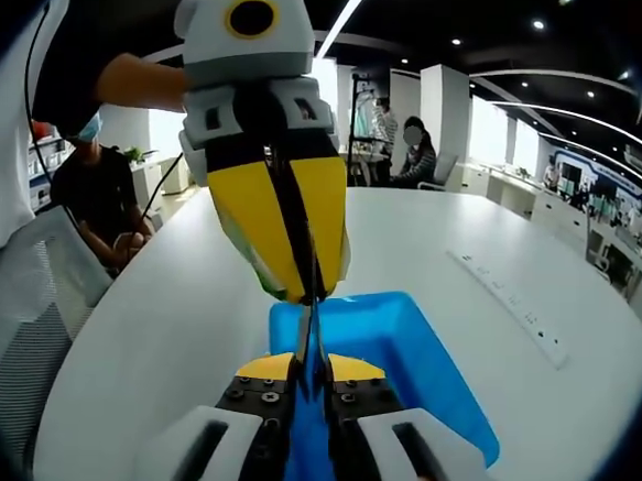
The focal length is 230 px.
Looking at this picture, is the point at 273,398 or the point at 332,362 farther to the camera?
the point at 332,362

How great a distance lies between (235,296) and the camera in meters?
0.259

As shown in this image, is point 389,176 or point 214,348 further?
point 389,176

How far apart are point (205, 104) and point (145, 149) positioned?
4963 mm

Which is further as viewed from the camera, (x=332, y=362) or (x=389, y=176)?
(x=389, y=176)

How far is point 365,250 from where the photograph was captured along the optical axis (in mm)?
376

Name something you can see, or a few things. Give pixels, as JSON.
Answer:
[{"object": "tweezers", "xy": [307, 334]}]

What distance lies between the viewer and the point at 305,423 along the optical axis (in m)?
0.130

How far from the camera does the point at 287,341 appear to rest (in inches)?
7.21

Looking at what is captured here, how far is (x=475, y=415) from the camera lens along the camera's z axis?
87 mm

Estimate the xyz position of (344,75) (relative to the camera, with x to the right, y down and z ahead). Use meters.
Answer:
(0.462, -3.103, 3.555)

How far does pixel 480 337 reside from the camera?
20.0cm

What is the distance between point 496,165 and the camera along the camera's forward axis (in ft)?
12.592

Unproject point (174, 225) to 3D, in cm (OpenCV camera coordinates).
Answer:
(-33.1, -3.8, 45.4)

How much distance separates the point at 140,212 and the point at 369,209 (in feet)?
3.071

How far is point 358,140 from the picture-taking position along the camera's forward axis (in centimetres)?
177.2

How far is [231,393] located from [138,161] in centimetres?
398.3

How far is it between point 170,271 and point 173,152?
4.548 meters
